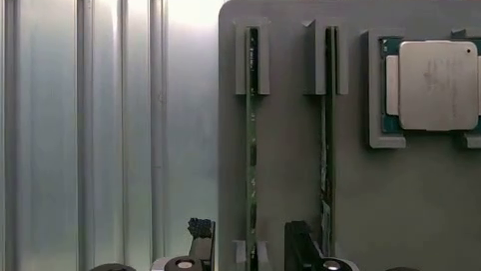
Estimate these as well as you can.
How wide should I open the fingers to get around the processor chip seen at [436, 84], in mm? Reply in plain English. The span of the processor chip seen at [436, 84] from edge to edge is 38 millimetres.
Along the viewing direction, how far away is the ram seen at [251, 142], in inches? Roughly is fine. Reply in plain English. Relative to the camera, the ram seen at [251, 142] sits at a depth of 7 inches.
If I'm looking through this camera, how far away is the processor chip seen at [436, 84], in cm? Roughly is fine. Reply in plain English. Relative to the camera, the processor chip seen at [436, 84] sits at a depth of 19 centimetres.
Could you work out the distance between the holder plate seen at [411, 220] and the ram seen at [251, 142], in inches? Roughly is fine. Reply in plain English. The distance of the holder plate seen at [411, 220] from the ram seen at [251, 142] is about 4 inches.
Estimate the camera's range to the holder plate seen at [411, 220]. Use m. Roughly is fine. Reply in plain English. In camera coordinates, the holder plate seen at [411, 220] has a depth of 0.20 metres.
